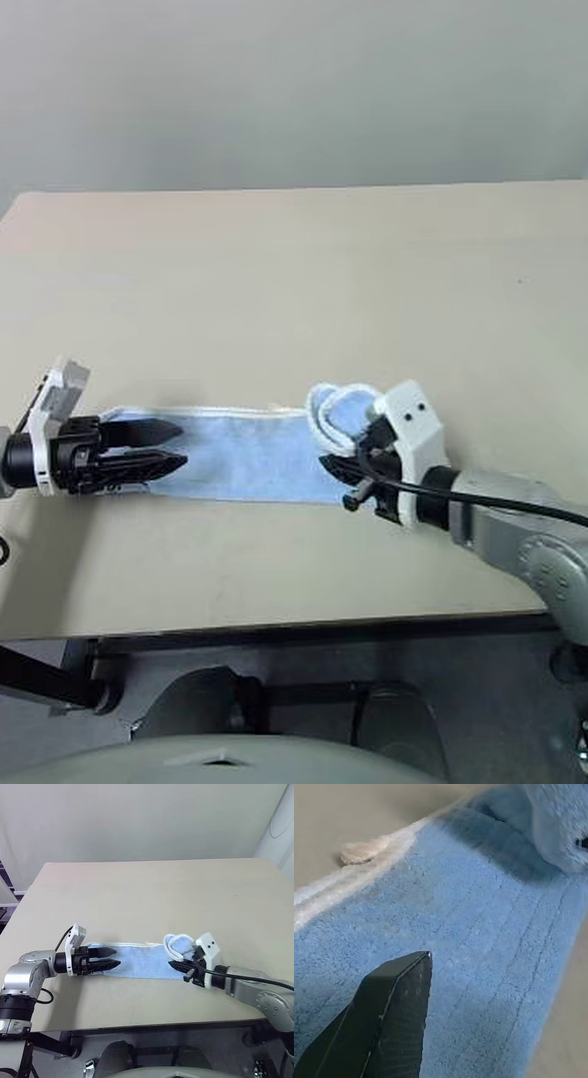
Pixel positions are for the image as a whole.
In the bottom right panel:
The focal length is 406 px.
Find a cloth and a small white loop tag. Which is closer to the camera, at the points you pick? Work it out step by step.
Cloth: pixel (458, 957), depth ~ 17.0 cm
Small white loop tag: pixel (367, 850), depth ~ 19.7 cm
Depths: 17.0 < 19.7
Answer: cloth
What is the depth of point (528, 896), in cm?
22.4
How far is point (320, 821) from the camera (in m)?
0.21
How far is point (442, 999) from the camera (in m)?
0.15
